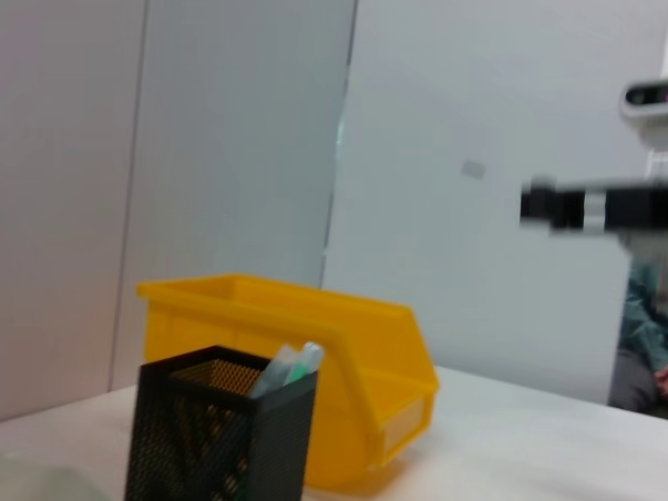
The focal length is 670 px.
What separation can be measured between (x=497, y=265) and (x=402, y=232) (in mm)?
137

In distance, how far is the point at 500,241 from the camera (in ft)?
2.944

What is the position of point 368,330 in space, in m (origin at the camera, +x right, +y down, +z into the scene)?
(0.030, 0.070, 0.588)

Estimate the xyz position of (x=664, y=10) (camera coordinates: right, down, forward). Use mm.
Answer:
(391, -285, 818)

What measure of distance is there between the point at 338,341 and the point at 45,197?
10.68 inches

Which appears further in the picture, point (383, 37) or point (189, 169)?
point (383, 37)

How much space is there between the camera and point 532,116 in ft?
2.877

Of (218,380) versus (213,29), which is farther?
(213,29)

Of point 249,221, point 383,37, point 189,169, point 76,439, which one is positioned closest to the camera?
point 76,439

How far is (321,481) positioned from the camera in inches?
18.82

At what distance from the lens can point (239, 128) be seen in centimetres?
75.8

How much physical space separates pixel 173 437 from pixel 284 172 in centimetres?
55.2

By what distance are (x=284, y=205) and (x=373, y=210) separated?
154 millimetres

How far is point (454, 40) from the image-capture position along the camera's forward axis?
2.990ft

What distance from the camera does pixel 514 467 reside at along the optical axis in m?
0.578

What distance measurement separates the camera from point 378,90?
37.56 inches

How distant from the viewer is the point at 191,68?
0.674m

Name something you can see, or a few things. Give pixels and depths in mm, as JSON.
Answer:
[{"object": "trash can", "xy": [338, 368], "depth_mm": 459}]
